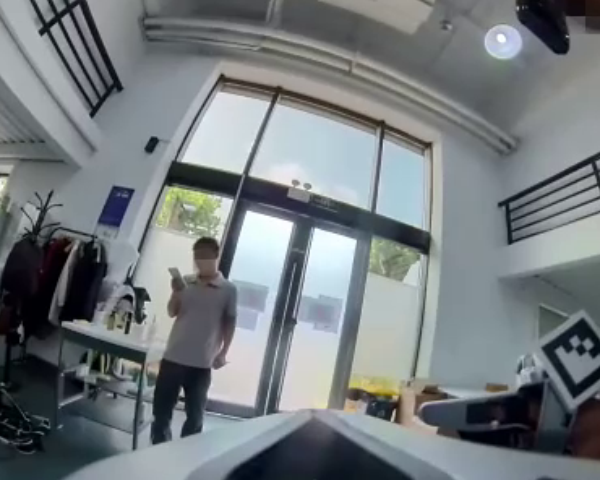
Work out how far the spot at pixel column 179, row 300 is from the camera's viewpoint.
1.4 metres

Estimate depth: the spot at pixel column 377, row 391.
2.1 metres

Of the two, the spot at pixel column 498, row 265 and the spot at pixel column 479, row 372, which is closest to the camera?
the spot at pixel column 479, row 372

Is the spot at pixel column 205, row 357 more remote from the camera than the spot at pixel column 203, row 93?
no

From where this photo was taken, how far away is the spot at pixel column 441, row 150?
3.4 metres

Calculate the distance from the spot at pixel column 479, row 372 to the spot at pixel column 205, row 357.
3.2 metres

